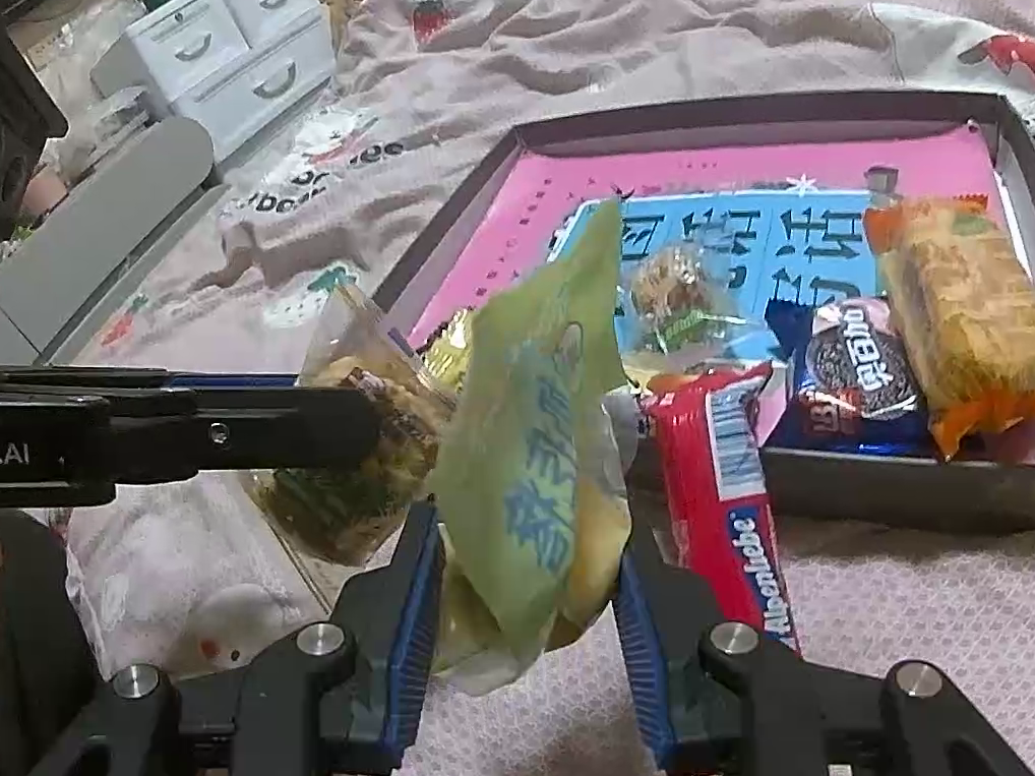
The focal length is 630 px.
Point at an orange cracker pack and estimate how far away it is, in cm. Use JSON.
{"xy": [980, 319], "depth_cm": 13.5}
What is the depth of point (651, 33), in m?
0.478
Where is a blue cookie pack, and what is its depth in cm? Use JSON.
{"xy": [853, 375], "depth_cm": 17.3}
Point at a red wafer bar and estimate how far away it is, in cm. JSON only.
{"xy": [726, 513], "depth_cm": 14.1}
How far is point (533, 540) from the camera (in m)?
0.099
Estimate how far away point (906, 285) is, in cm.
17.0
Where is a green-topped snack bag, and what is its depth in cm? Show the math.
Pixel: (538, 452)
Edges: (438, 448), (616, 446)
Apparent span = sqrt((616 - 438)**2 + (448 - 446)**2) = 178 px
True span ~ 3.2 cm
Distance from the camera = focal length * true span / apparent span = 630 * 3.2 / 178 = 11.3 cm
